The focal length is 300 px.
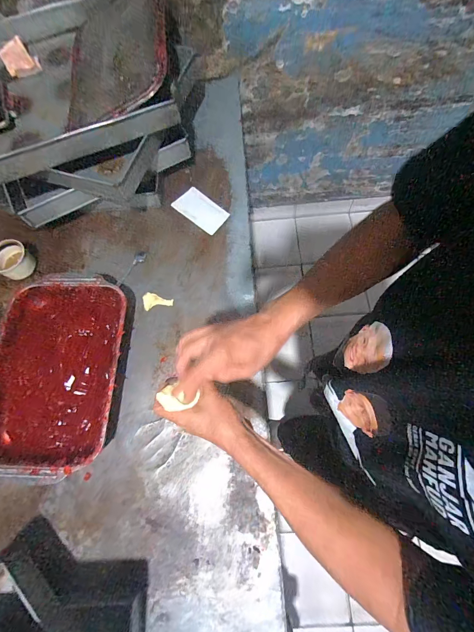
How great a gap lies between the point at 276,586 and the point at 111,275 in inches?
29.58

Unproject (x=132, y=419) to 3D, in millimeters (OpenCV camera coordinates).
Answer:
(-231, 228, 655)

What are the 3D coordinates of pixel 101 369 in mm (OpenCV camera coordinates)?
(-290, 115, 639)

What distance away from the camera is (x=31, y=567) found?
1.641 ft

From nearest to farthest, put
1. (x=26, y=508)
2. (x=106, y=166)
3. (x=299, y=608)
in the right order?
(x=26, y=508), (x=106, y=166), (x=299, y=608)

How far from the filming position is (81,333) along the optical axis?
0.653 m

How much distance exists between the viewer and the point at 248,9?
0.869m

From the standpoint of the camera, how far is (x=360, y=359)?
33.2cm

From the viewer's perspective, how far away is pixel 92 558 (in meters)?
0.549

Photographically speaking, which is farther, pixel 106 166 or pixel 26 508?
pixel 106 166

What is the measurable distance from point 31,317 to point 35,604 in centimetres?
51.6

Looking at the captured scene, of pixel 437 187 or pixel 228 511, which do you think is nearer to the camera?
pixel 437 187

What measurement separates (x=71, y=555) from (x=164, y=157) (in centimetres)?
89.3

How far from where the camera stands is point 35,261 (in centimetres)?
80.4

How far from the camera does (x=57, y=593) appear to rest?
0.480 m

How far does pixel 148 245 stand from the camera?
2.647ft

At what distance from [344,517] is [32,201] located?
89.5 centimetres

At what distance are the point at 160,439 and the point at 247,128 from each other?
1133 millimetres

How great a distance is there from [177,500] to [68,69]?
3.380ft

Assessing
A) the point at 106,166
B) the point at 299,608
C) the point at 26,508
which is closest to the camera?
the point at 26,508

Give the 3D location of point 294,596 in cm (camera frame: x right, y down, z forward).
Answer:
(21.1, 101.9, 104.3)

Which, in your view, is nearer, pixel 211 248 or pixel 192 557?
pixel 192 557

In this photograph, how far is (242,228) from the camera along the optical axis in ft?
2.675
